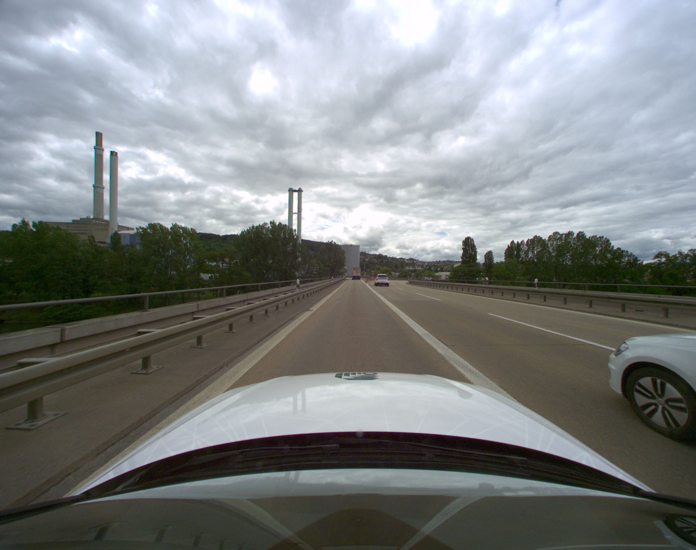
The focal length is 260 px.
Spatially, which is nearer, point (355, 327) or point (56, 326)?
point (56, 326)

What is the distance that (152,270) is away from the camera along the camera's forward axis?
2679 inches

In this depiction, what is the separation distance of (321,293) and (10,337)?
17628mm

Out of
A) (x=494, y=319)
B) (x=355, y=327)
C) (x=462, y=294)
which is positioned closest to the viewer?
(x=355, y=327)

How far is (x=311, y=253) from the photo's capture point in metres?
75.6

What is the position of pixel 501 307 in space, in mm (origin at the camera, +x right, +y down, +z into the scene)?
(6952, 1542, 12148)

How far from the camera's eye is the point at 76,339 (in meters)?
3.80

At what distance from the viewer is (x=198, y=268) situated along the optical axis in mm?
77421

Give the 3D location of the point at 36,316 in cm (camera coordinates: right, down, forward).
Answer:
(-8163, 1098, 6713)

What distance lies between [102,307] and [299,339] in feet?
314

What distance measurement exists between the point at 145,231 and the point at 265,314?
79.2 m

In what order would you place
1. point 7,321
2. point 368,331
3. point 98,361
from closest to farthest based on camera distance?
point 98,361
point 368,331
point 7,321

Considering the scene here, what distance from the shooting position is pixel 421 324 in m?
8.07

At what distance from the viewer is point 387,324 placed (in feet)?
26.3

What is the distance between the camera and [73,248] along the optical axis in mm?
66699

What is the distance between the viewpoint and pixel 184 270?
2986 inches

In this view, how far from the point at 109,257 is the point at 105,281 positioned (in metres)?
6.42

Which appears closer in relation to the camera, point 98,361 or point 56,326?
point 98,361

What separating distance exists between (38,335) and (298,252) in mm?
77321

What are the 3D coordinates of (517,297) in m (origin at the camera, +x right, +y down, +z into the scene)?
(10.31, 1.50, 16.34)

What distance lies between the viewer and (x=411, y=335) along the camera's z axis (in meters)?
6.52

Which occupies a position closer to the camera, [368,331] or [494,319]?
[368,331]

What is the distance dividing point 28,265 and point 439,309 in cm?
10225
